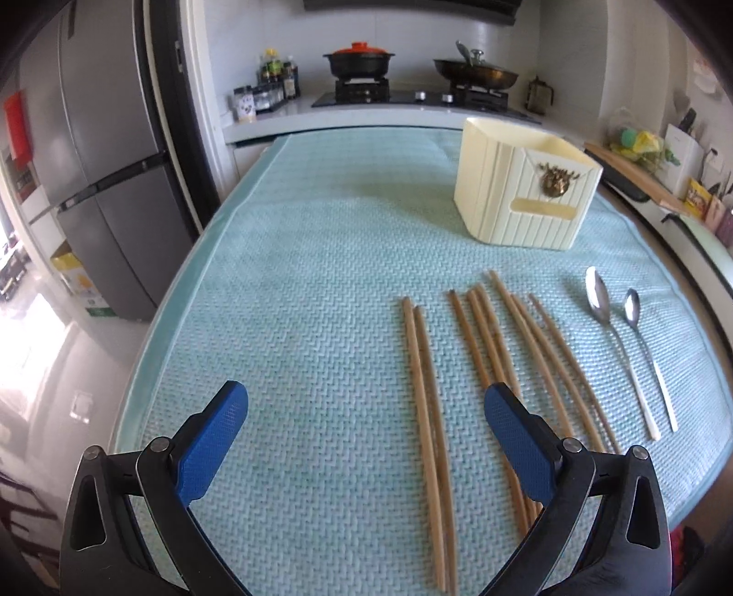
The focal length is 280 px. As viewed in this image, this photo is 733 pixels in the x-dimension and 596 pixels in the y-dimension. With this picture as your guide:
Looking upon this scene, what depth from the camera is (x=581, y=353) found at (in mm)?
200

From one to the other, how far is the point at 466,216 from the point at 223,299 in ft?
0.973

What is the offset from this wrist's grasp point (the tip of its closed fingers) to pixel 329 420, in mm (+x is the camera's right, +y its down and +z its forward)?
(-23, 46, 53)

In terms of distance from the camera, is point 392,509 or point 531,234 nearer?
point 392,509

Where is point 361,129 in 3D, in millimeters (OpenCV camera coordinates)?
(-6, -448, 635)

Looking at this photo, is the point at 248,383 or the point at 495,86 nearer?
the point at 248,383

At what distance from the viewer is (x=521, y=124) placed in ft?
2.001

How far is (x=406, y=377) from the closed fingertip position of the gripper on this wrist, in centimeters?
8.3

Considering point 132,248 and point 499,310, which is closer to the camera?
point 499,310

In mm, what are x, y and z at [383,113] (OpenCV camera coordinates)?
(50, -498, 620)

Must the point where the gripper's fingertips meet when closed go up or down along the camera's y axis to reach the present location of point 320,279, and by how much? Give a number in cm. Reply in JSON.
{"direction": "up", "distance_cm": 5.9}

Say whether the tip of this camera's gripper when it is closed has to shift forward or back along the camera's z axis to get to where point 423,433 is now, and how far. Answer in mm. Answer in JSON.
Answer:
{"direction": "forward", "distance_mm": 41}

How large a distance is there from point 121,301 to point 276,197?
1314 mm

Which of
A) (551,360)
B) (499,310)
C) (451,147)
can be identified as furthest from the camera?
(451,147)

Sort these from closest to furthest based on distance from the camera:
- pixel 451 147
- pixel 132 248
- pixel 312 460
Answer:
pixel 312 460, pixel 451 147, pixel 132 248

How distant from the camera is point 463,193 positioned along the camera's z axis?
0.330 meters

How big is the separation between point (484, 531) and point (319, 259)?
28.5 cm

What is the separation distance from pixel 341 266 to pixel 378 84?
2.802ft

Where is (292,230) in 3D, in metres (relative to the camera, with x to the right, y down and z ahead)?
(-0.088, -0.091, 0.337)

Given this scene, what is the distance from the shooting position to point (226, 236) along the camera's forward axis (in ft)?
1.100

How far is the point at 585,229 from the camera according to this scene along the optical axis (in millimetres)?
343

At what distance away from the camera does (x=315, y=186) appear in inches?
16.38

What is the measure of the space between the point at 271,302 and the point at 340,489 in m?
0.177

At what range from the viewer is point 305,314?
247 mm

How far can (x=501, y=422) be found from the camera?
0.091 m

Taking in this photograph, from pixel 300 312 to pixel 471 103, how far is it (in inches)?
37.54

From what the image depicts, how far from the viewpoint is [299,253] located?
305mm
